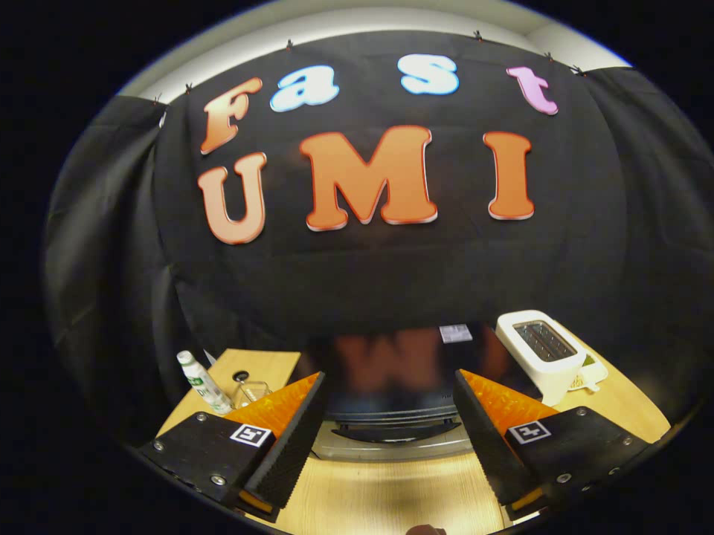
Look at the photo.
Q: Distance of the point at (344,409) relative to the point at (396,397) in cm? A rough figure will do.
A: 6
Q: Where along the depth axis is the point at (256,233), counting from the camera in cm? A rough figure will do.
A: 69
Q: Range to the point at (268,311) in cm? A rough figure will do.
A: 76
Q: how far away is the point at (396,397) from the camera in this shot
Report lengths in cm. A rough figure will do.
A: 22
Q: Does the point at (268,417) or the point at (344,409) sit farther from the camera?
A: point at (344,409)
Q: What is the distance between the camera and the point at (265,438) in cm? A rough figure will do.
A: 6
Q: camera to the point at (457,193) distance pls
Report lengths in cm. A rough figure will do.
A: 57
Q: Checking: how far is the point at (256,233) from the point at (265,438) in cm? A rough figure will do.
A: 71
